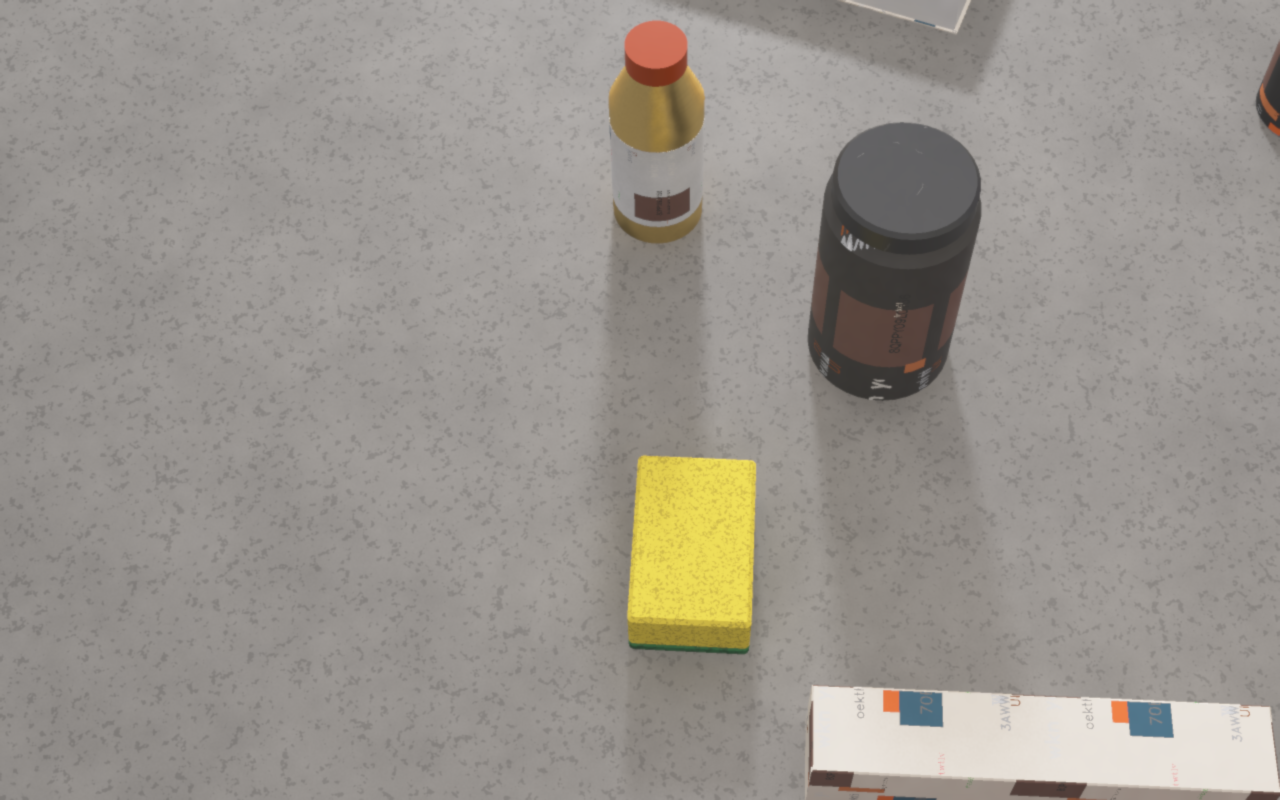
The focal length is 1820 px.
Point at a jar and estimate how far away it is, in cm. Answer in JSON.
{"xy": [893, 259], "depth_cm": 79.9}
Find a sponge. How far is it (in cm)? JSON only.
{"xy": [692, 555], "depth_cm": 82.5}
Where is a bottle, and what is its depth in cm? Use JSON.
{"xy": [657, 136], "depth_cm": 87.9}
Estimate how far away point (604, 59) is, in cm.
102.1
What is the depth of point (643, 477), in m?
0.846
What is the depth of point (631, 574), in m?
0.822
